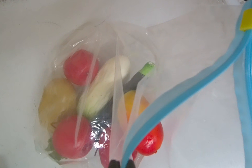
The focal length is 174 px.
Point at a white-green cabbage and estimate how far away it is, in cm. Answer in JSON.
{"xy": [102, 86], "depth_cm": 27.8}
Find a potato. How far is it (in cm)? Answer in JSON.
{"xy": [56, 101], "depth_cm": 28.9}
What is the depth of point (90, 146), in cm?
26.8
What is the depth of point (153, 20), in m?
0.342
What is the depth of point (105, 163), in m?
0.278
